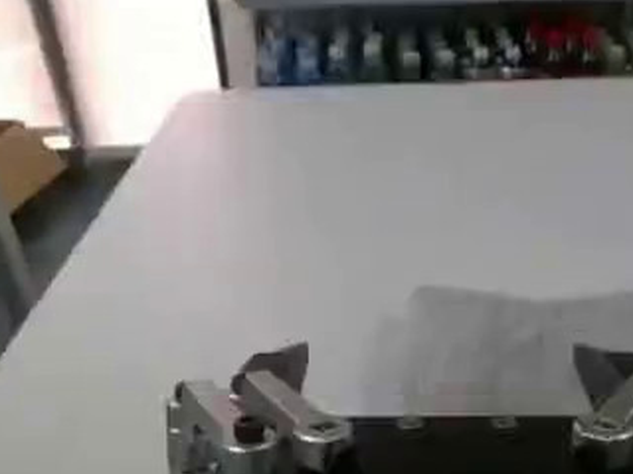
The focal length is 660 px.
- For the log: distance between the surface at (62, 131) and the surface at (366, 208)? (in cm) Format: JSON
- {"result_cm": 192.0}
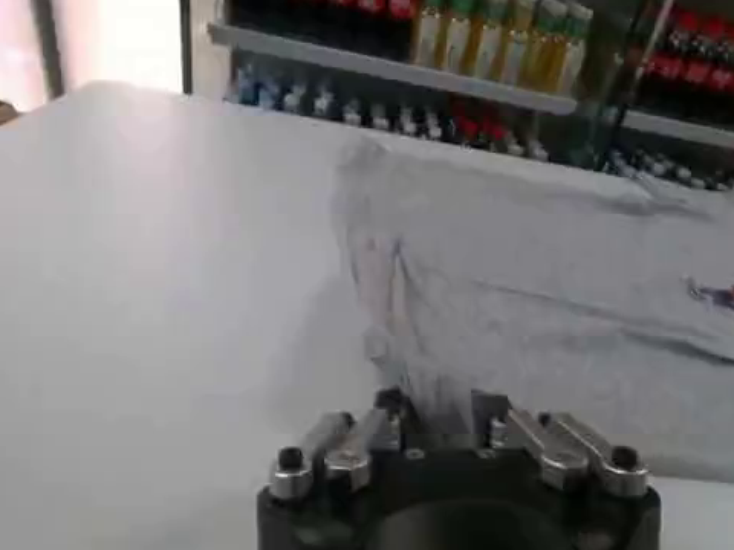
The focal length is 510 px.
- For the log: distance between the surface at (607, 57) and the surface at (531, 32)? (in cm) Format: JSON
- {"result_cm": 18.9}
